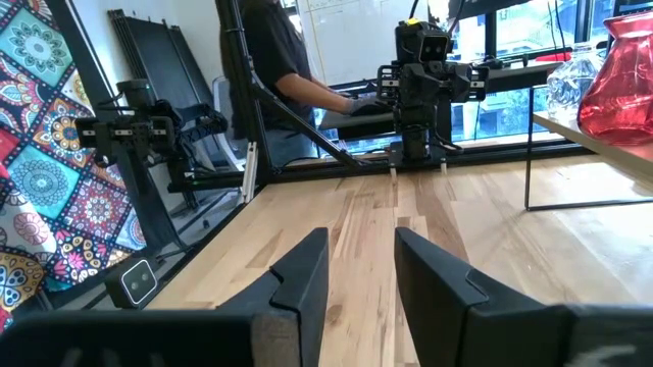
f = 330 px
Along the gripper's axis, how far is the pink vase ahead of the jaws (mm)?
approximately 185 millimeters
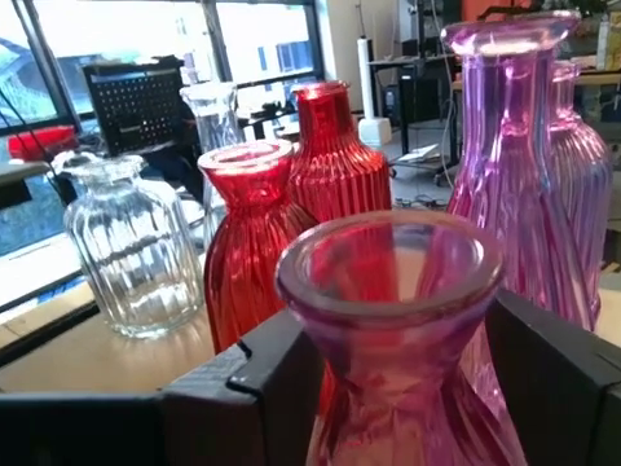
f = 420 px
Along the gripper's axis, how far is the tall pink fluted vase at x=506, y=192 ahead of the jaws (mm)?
approximately 23 millimeters
